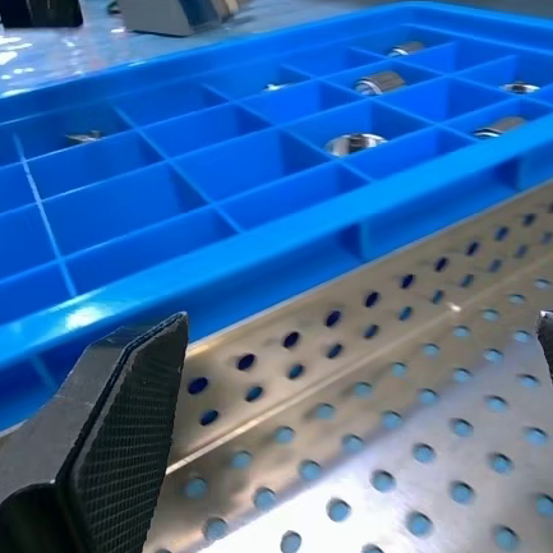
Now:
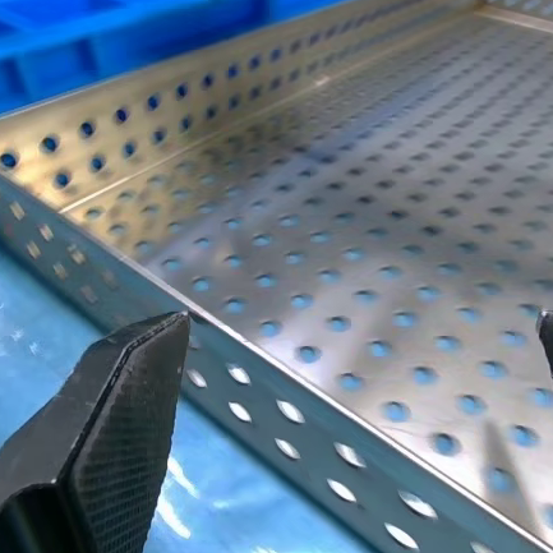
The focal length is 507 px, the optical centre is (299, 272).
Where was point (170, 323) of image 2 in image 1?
on the gripper
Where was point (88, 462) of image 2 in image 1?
on the gripper
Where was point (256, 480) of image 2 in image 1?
out of view
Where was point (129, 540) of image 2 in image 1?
on the gripper
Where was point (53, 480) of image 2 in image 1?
on the gripper
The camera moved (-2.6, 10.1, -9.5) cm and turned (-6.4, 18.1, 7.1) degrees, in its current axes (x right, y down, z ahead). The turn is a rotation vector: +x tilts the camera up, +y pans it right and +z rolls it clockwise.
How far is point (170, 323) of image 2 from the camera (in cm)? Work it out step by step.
In image 1: it moves with the camera, so can't triangulate
Estimated depth ~ 9.7 cm
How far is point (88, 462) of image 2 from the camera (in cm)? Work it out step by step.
In image 1: it moves with the camera, so can't triangulate
Estimated depth ~ 6.1 cm
